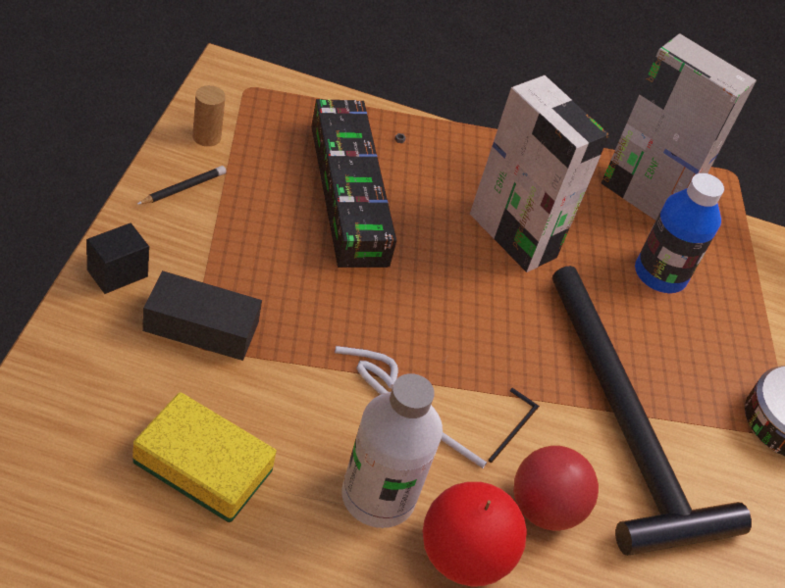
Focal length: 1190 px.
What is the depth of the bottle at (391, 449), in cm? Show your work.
Physical size ≈ 5.8 cm
Edge pixels: (356, 436), (430, 464)
Apparent size = √((430 - 356)² + (464 - 436)²) = 79 px
Distance from the camera = focal length · physical size / apparent size = 1190 · 5.8 / 79 = 87.4 cm
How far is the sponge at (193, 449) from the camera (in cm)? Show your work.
Physical size ≈ 9.8 cm
Edge pixels: (150, 422), (257, 489)
Apparent size = √((257 - 150)² + (489 - 422)²) = 126 px
Distance from the camera = focal length · physical size / apparent size = 1190 · 9.8 / 126 = 92.6 cm
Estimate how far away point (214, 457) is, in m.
0.907
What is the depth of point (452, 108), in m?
2.372
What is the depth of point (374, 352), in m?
1.032
